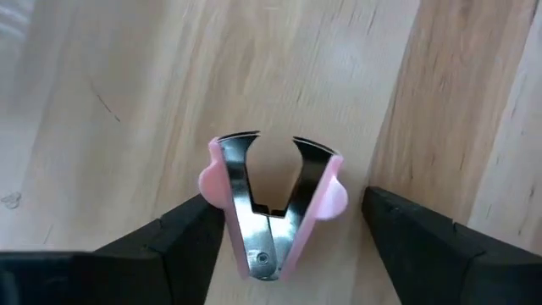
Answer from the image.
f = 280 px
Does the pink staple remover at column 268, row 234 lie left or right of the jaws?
left
